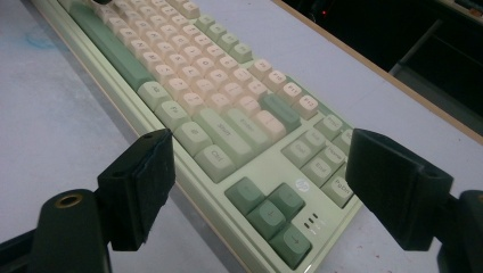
Operator: How much jaw opening does the Ctrl key located at (212, 158) require?
Robot: It measures about 0.022 metres.
Operator: Is the Ctrl key located at (212, 158) nearer to the camera than the green space bar, or the other way round?
Robot: Looks like the Ctrl key.
